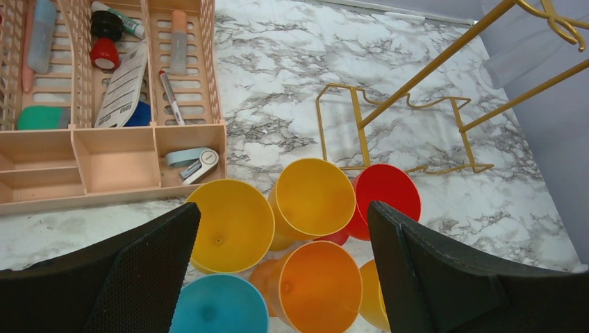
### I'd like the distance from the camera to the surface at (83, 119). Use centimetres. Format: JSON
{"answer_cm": 36.1}

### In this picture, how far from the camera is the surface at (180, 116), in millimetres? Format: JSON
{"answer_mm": 441}

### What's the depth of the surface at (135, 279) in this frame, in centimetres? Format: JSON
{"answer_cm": 8.9}

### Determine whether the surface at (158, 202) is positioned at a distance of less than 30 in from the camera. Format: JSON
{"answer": true}

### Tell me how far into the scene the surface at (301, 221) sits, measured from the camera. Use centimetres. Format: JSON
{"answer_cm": 37.0}

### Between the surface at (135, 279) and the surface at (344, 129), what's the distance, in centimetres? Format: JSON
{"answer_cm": 49.2}

